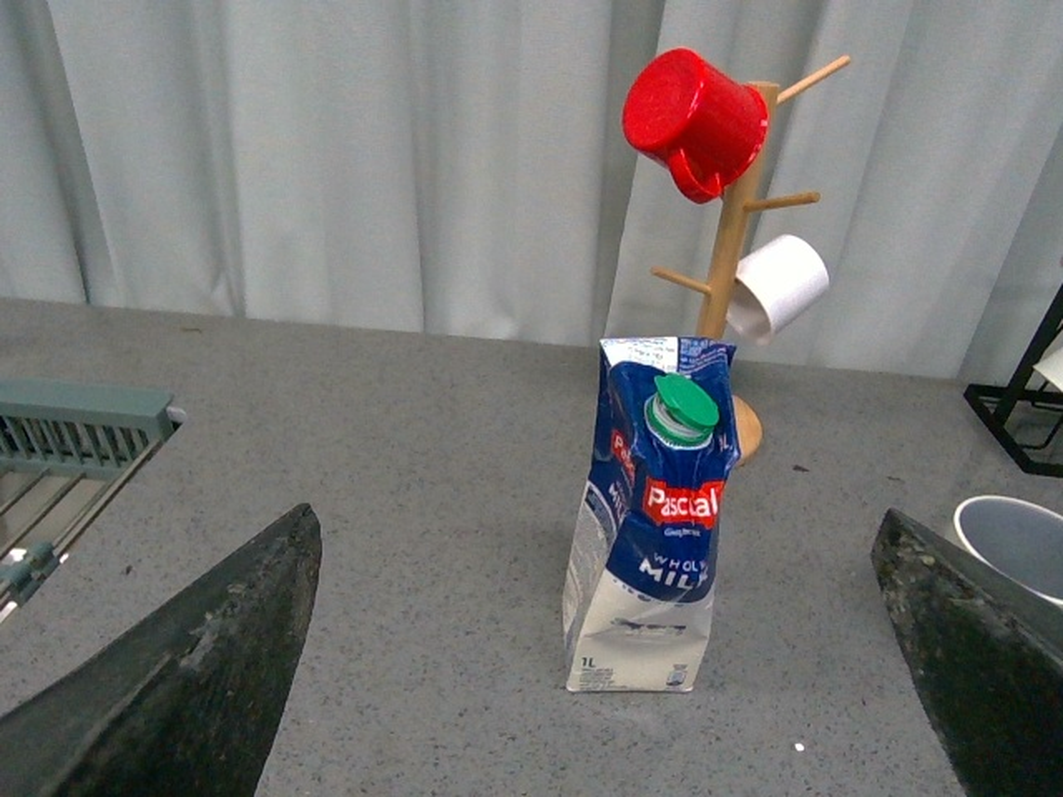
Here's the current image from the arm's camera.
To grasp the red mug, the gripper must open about 3.5 inches.
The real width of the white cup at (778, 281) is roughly 3.4 inches.
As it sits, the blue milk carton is 7.9 inches tall.
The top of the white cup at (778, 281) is 6.7 inches above the table.
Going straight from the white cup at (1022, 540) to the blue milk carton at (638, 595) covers 10.5 inches.
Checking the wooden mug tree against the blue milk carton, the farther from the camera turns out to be the wooden mug tree.
